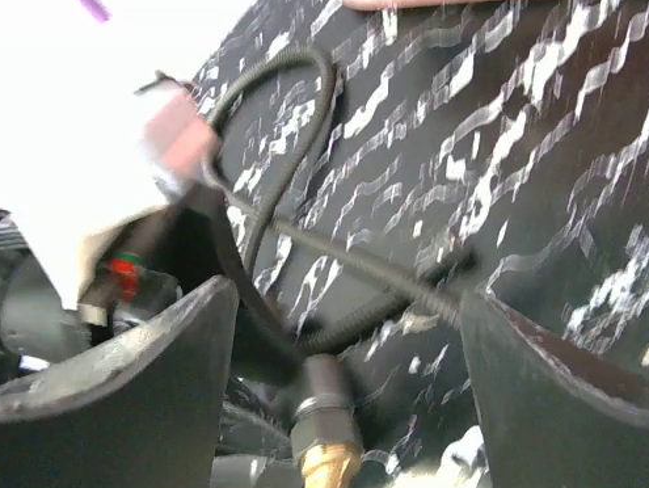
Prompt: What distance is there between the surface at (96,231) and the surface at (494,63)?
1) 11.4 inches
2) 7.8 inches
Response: 1

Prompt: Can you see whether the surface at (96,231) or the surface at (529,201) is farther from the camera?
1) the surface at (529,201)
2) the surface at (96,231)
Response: 1

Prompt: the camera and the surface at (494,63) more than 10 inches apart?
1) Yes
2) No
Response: 1

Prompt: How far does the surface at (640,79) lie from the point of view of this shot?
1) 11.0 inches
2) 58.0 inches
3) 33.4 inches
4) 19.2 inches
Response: 1

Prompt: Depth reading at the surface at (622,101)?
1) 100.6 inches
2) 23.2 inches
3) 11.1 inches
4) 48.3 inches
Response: 3

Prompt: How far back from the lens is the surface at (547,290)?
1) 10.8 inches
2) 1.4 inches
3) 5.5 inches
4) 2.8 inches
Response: 1

